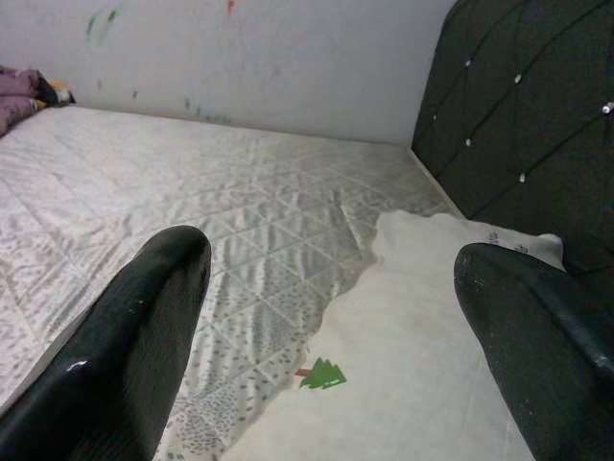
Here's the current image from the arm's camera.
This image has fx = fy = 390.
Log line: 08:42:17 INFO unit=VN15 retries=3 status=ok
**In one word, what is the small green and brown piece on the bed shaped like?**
Tree

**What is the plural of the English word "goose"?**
Geese

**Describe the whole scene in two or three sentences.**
A bed with a pale quilted surface sits against a light wall that has a few coloured marks on it, with a dark studded headboard on the right. A white, wavy-edged fabric item lies near the headboard with a small green and brown piece at its edge, and a purple bundle is in the far left corner. Two dark gripper fingers reach in from the bottom of the view.

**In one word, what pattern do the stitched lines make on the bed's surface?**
Diamonds

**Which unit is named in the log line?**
VN15

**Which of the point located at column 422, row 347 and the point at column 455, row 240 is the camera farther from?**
the point at column 455, row 240

